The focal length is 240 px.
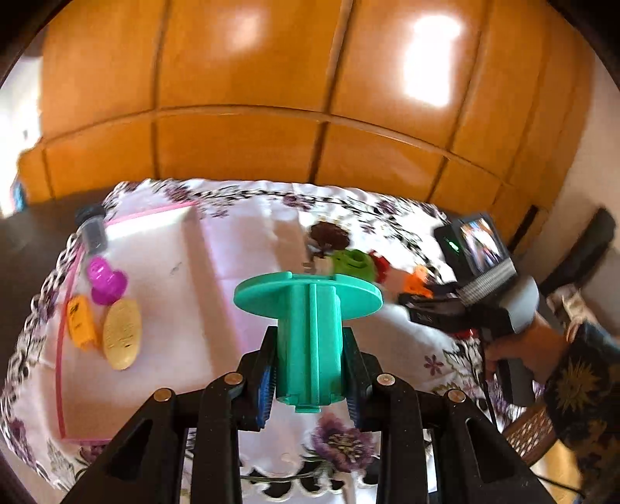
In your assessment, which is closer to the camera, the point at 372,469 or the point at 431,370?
the point at 372,469

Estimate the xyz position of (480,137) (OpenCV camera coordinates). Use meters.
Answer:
(0.550, -0.428, 0.521)

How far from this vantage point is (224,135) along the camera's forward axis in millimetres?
435

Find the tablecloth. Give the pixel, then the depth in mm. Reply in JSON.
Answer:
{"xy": [240, 248], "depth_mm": 312}

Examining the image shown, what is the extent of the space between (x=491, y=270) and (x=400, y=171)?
507 millimetres

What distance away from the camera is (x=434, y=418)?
6.1cm

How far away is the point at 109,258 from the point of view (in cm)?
24.6

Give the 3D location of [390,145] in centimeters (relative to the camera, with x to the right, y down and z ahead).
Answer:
(21.3, -32.2, 52.6)

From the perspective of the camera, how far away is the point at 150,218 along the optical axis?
11.62 inches

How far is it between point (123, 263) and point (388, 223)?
0.469 m

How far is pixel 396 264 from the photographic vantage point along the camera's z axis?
36.9 centimetres

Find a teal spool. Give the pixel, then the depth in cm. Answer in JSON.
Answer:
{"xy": [309, 330], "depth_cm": 9.2}

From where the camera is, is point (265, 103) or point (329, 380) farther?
point (265, 103)

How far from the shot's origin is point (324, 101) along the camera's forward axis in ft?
1.394

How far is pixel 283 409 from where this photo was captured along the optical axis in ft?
0.574

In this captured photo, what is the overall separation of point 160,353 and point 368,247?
0.332 meters

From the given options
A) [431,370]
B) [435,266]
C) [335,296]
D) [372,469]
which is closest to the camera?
[335,296]

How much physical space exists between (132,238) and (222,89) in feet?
1.123

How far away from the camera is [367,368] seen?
0.084 m
